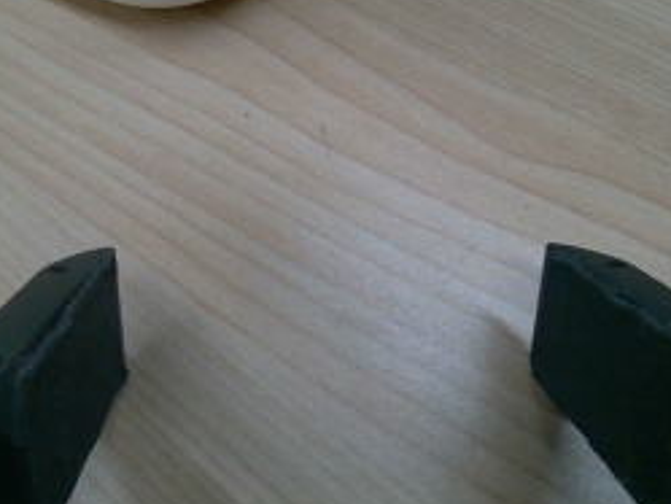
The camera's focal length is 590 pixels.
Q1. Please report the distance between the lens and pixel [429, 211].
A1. 125 millimeters

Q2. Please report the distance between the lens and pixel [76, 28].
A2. 142 millimeters

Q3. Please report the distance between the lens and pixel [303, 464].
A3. 99 millimeters

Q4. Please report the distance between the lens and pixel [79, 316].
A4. 70 millimeters

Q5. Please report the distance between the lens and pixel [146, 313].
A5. 109 millimeters

